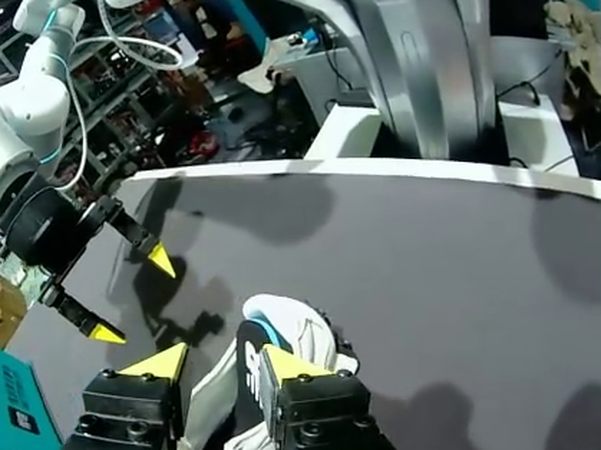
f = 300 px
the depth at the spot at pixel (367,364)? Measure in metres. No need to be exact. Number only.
0.27
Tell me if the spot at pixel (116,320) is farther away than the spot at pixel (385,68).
no
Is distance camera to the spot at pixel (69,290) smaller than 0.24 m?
no
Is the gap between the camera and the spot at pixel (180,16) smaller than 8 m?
yes
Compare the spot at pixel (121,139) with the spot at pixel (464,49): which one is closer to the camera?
spot at pixel (464,49)
